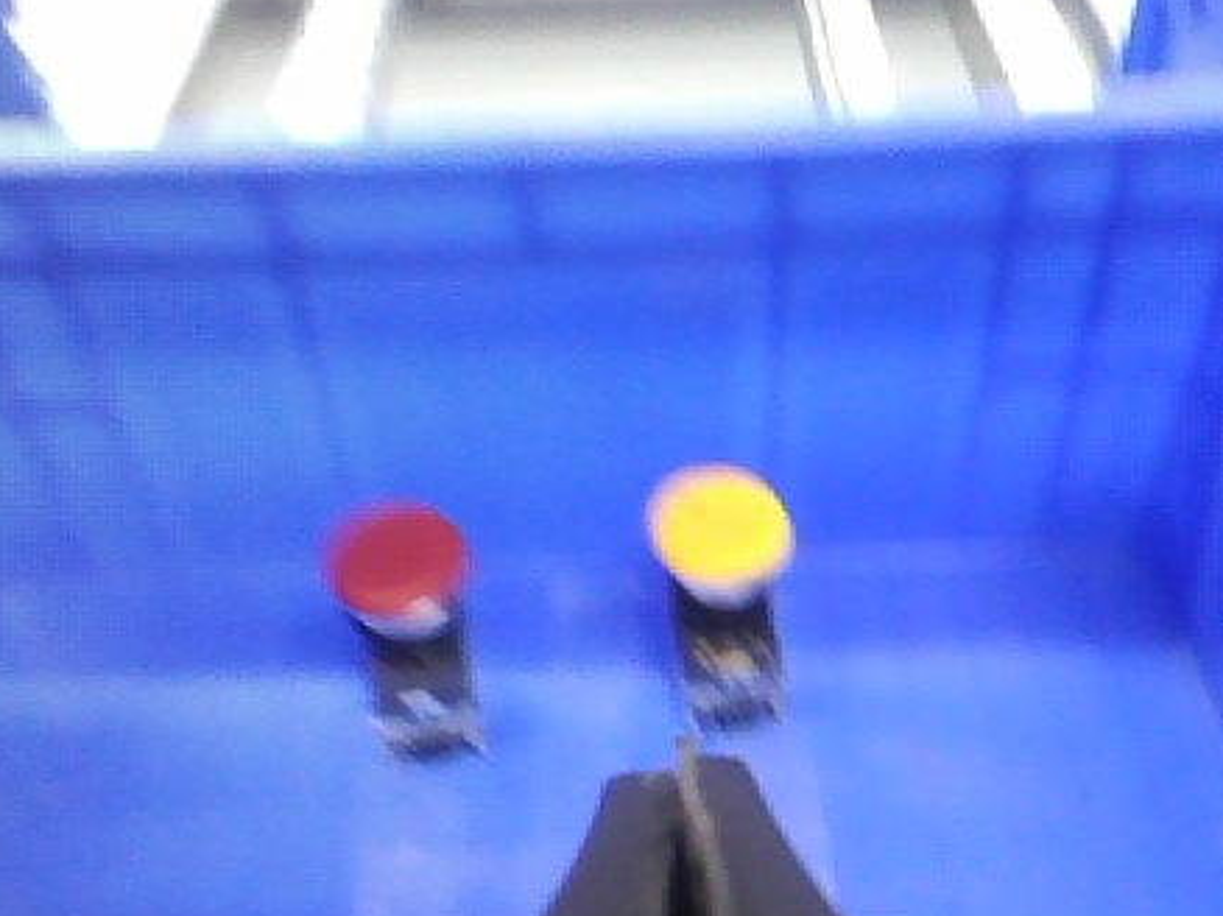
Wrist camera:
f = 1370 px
If a cursor that belongs on the red button at pixel (397, 554) sat on the yellow button at pixel (721, 526) instead, which way would it be off, left or right? -> right
If a zoomed-in crop is centered on the red button at pixel (397, 554) and I want it on the yellow button at pixel (721, 526) instead, which way do I slide the crop, right or left? -> right
